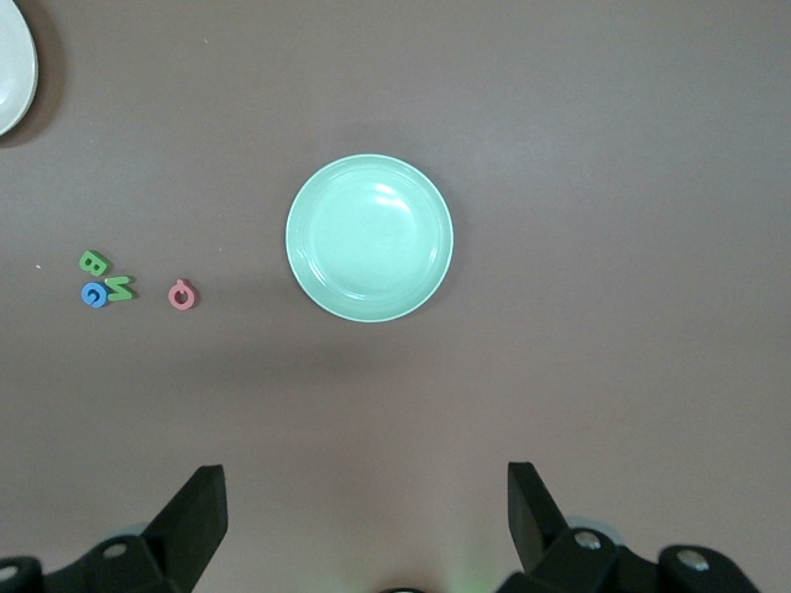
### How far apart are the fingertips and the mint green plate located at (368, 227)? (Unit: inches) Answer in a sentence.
The gap between the jaw tips and the mint green plate located at (368, 227) is about 17.6 inches.

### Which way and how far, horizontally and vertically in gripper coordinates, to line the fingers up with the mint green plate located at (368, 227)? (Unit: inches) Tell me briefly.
Shift 0.8 inches left and 3.8 inches up.

